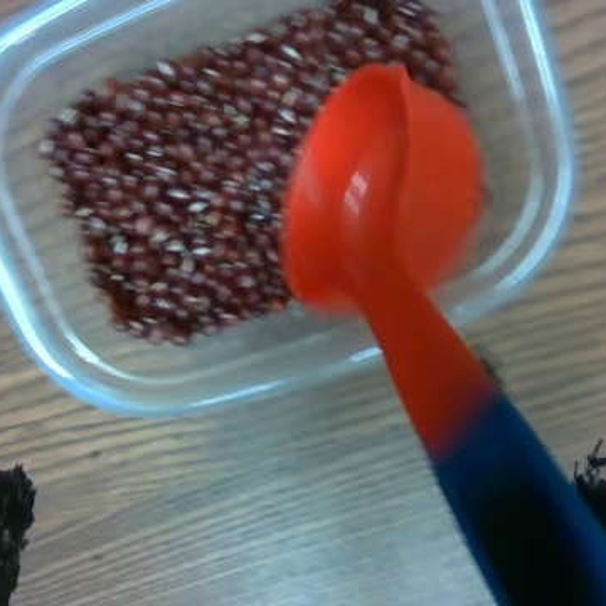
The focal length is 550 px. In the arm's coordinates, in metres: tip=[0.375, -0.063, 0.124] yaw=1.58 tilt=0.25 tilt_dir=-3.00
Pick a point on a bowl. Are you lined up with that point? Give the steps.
Bowl: at (78, 41)
Where the gripper would land: (308, 385)
Offset right in the image ≈ -0.062 m
Offset up in the image ≈ 0.094 m
Image right, in the arm's axes = (cos(yaw), sin(yaw)) = (cos(1.58), sin(1.58)) = (-0.009, 1.000)
Image up, in the arm's axes = (-sin(yaw), cos(yaw)) = (-1.000, -0.009)
Move = offset right × image right + offset up × image up = -0.062 × (-0.009, 1.000) + 0.094 × (-1.000, -0.009) = (-0.093, -0.063) m
Goal = tip + move = (0.375, -0.063) + (-0.093, -0.063) = (0.282, -0.126) m
Length of the move = √((-0.093)² + (-0.063)²) = 0.112 m
Lined up (within 0.02 m)? 0.112 ≥ 0.02, so no
